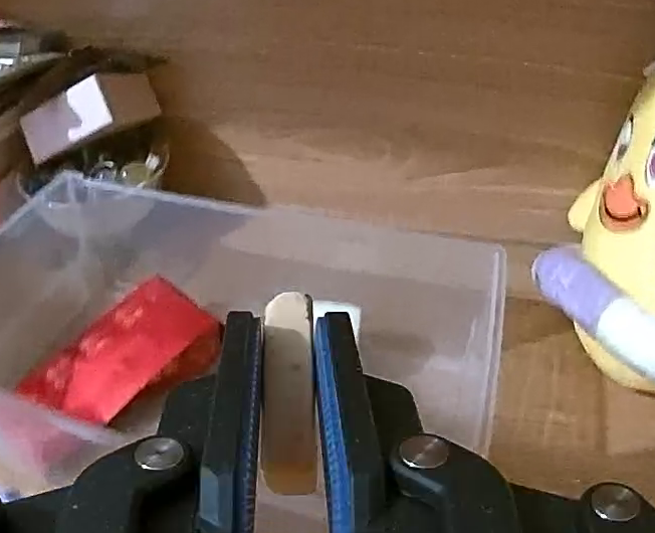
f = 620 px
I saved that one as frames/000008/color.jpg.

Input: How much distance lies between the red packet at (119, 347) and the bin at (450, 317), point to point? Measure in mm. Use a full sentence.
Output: Measured in 3D, the distance from the red packet at (119, 347) to the bin at (450, 317) is 177 mm.
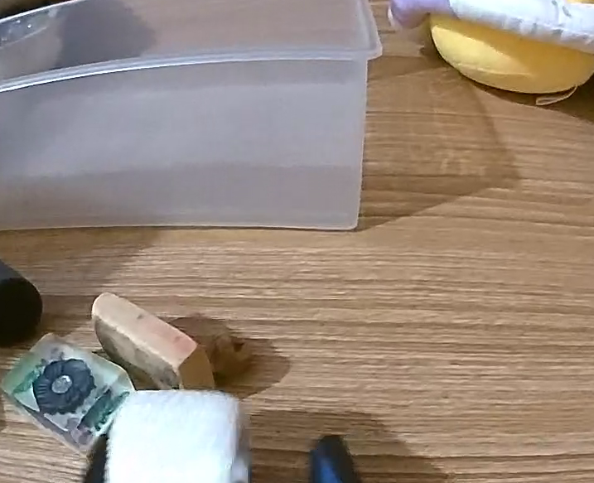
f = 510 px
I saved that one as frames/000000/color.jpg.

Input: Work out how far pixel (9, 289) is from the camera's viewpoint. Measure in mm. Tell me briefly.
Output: In camera coordinates, pixel (9, 289) has a depth of 151 mm.
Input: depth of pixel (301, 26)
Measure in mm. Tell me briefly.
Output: Pixel (301, 26) has a depth from the camera of 295 mm.
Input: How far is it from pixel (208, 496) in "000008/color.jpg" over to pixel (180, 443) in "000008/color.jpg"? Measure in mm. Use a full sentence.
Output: Pixel (208, 496) in "000008/color.jpg" and pixel (180, 443) in "000008/color.jpg" sit about 11 mm from each other.
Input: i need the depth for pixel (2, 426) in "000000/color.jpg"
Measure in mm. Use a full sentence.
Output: Pixel (2, 426) in "000000/color.jpg" has a depth from the camera of 135 mm.
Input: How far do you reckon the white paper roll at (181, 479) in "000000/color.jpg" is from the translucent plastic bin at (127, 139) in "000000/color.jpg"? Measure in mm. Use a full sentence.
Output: The direct distance between the white paper roll at (181, 479) in "000000/color.jpg" and the translucent plastic bin at (127, 139) in "000000/color.jpg" works out to 130 mm.
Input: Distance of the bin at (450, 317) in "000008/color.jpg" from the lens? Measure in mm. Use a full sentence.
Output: From the lens, the bin at (450, 317) in "000008/color.jpg" is about 333 mm away.
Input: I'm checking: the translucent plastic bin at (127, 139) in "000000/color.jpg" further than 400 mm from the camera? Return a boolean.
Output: false
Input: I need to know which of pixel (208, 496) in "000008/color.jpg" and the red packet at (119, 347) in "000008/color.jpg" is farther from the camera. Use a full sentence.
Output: In terms of distance to the camera, between pixel (208, 496) in "000008/color.jpg" and the red packet at (119, 347) in "000008/color.jpg" the larger belongs to the red packet at (119, 347) in "000008/color.jpg".
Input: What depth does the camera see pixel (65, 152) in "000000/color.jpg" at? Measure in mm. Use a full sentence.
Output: Seen from the camera, pixel (65, 152) in "000000/color.jpg" lies at a depth of 183 mm.
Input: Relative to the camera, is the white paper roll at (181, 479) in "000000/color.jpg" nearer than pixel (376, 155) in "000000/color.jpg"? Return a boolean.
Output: true
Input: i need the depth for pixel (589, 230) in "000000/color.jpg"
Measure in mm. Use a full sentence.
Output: Seen from the camera, pixel (589, 230) in "000000/color.jpg" lies at a depth of 199 mm.
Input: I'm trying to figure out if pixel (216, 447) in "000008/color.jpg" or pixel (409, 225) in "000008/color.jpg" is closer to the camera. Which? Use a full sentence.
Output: Of pixel (409, 225) in "000008/color.jpg" and pixel (216, 447) in "000008/color.jpg", the one nearer the lens is pixel (216, 447) in "000008/color.jpg".
